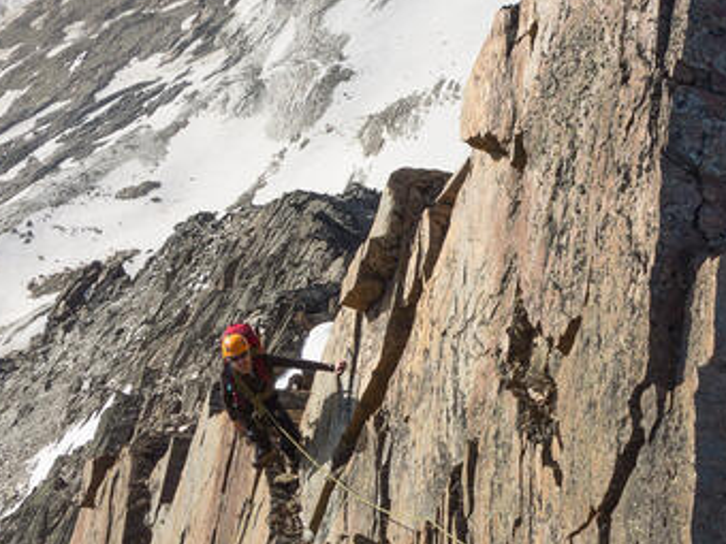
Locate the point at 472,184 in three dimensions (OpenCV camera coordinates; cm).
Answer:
(163, -128, 1422)

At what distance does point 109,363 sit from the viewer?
44.0 meters

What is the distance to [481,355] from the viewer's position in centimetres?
1255

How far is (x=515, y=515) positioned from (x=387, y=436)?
12.9ft

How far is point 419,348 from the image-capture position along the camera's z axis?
14.5m

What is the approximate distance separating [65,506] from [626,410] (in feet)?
96.3

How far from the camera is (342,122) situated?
256 ft

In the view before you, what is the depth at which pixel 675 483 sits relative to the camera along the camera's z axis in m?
8.96

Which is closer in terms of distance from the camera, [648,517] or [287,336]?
[648,517]

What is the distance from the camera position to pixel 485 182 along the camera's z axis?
44.9 ft

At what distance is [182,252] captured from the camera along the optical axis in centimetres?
4810

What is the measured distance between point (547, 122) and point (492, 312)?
2.55 metres

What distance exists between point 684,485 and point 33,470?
3652 centimetres

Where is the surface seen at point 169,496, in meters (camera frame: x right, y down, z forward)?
(-3.79, 4.55, 21.12)

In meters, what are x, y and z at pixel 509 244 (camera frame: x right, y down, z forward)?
(1.91, -0.36, 12.57)

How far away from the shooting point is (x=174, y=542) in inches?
766

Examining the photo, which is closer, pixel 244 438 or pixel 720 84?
pixel 720 84

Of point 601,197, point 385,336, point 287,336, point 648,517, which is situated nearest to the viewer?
point 648,517

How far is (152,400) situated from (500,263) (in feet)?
87.0

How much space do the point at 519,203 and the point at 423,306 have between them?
2938 millimetres

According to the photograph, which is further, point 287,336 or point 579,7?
point 287,336

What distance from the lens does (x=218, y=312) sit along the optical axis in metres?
39.0

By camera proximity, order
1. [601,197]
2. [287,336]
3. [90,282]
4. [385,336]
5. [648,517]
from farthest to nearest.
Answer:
[90,282] > [287,336] > [385,336] > [601,197] > [648,517]
